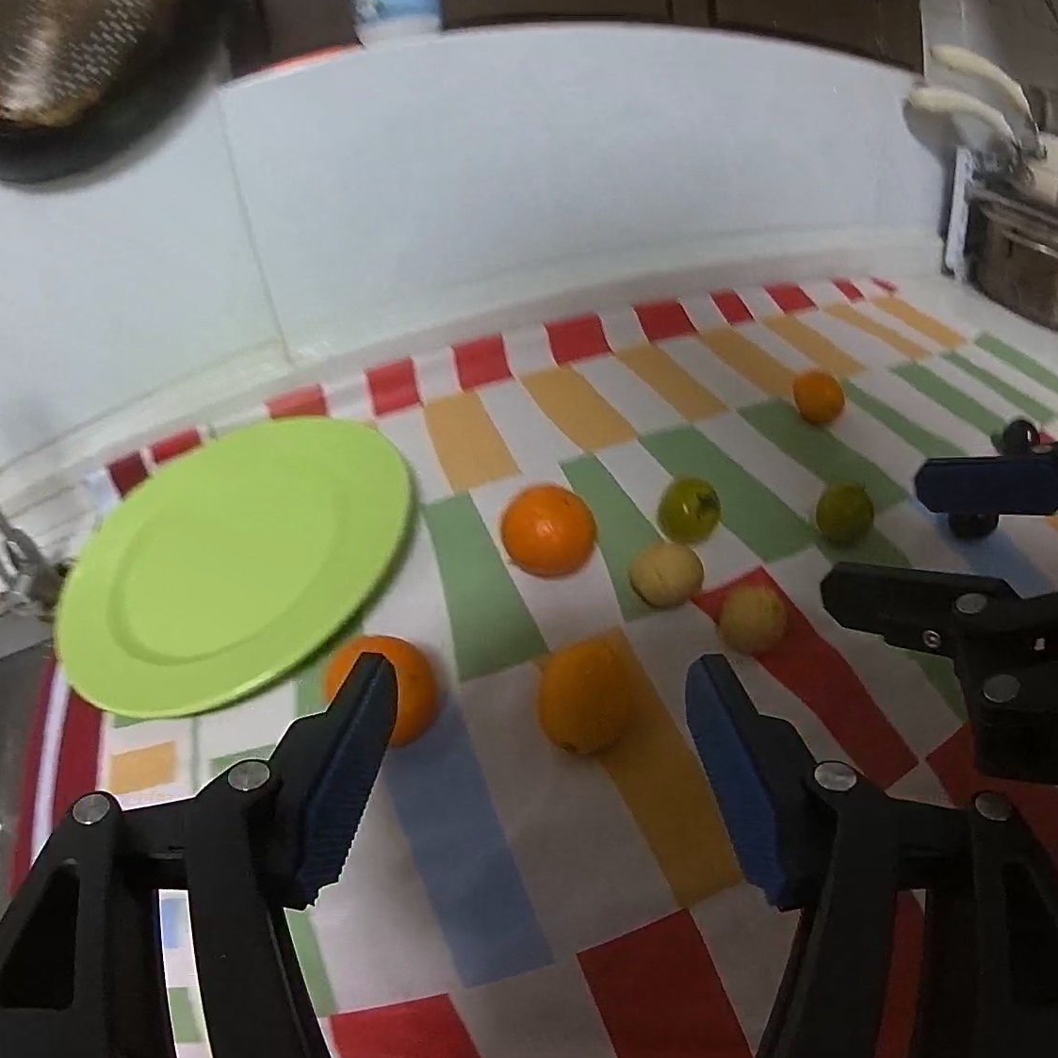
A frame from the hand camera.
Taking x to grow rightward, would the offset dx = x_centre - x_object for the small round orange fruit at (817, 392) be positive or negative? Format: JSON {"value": "negative"}
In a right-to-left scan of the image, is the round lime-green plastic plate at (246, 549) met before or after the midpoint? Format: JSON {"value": "after"}
